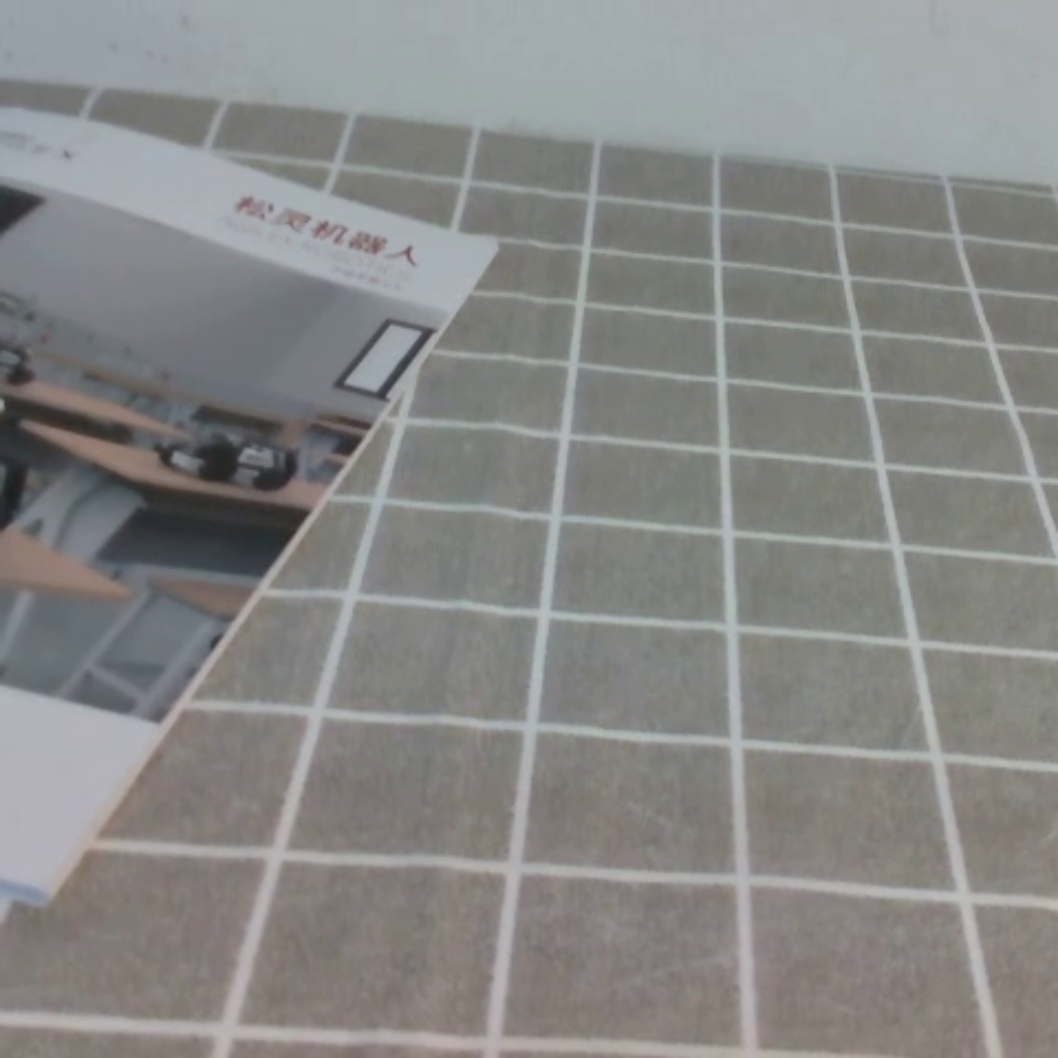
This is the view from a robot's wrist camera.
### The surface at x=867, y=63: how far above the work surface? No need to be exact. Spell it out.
Five centimetres

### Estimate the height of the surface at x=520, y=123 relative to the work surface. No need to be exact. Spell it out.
Zero centimetres

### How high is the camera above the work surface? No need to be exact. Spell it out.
Twenty-five centimetres

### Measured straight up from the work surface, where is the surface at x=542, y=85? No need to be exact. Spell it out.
Two centimetres

